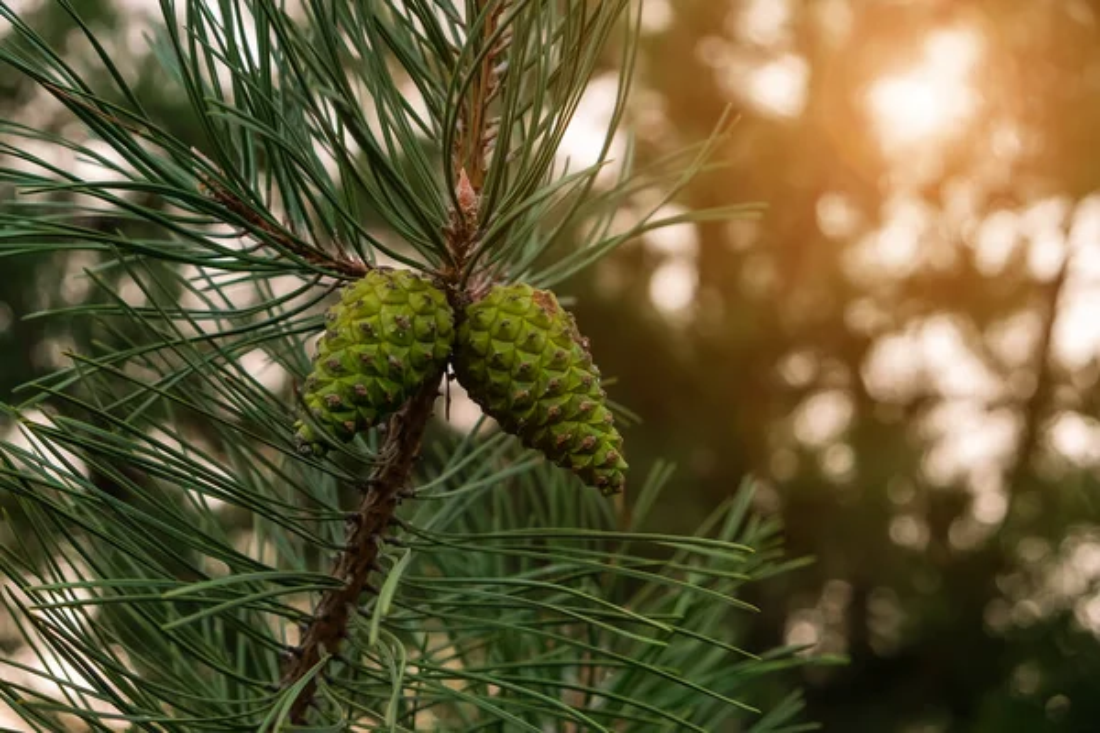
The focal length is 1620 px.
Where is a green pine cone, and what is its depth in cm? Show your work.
Location: (539, 382)
Edge pixels: (481, 299), (618, 490)
Apparent size = sqrt((618 - 481)**2 + (490 - 299)**2) = 235 px
Real size ~ 4.8 cm
Distance from the camera = focal length * real size / apparent size = 1620 * 4.8 / 235 = 33.1 cm
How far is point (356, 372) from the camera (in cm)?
31.7
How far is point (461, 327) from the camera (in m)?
0.337
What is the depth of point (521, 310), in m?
0.331
